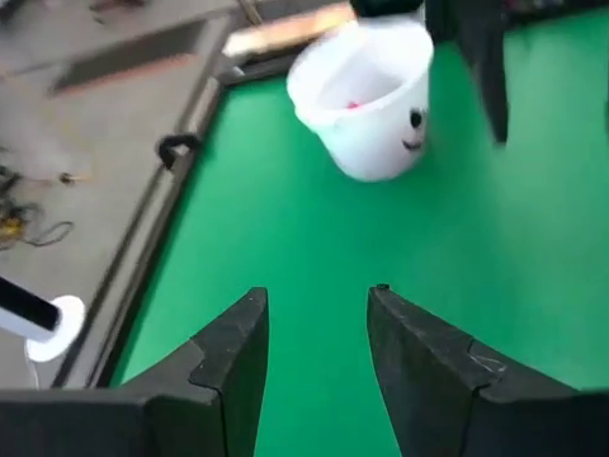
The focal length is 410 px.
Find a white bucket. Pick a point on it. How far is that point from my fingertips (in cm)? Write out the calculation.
Where the fingertips would meet: pixel (319, 304), depth ≈ 11.0 cm
White bucket: pixel (358, 74), depth ≈ 47.6 cm
Ahead = object depth - fingertip depth = 47.6 - 11.0 = 36.6 cm
Right of the fingertips ≈ 7.9 cm
Down from the fingertips ≈ -20.3 cm
Distance = sqrt(ahead^2 + right^2 + down^2) = sqrt(36.6^2 + 7.9^2 + (-20.3)^2) = 42.6 cm
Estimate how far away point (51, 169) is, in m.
2.670
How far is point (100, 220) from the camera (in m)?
2.152
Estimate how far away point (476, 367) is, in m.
0.064
